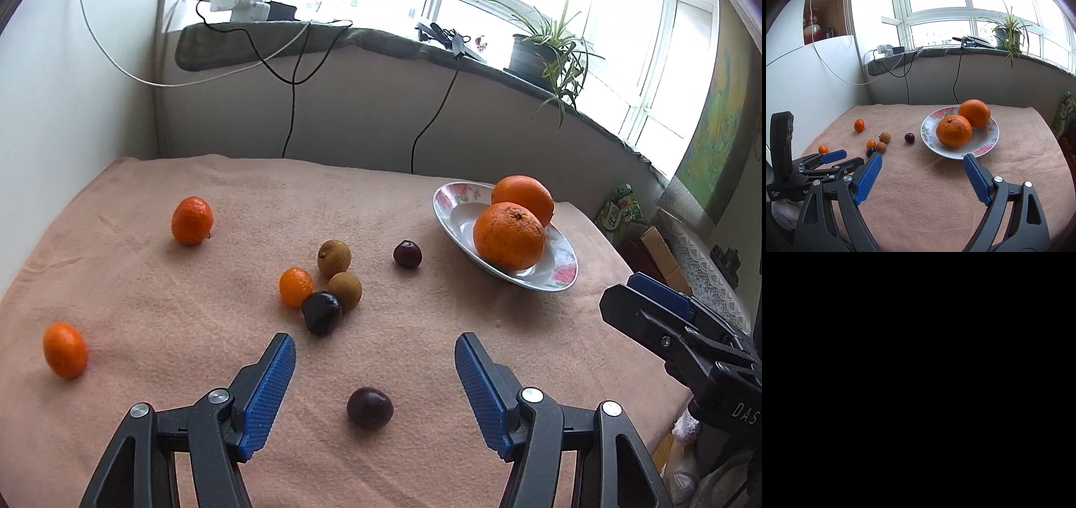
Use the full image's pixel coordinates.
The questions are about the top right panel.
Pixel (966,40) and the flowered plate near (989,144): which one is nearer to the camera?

the flowered plate near (989,144)

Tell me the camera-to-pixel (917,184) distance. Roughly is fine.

19 cm

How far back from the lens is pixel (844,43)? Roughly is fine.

42 cm

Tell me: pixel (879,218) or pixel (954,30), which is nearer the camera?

pixel (879,218)

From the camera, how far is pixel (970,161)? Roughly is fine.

10 cm

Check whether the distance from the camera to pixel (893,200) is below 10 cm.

nope

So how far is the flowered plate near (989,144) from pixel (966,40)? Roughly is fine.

46 cm

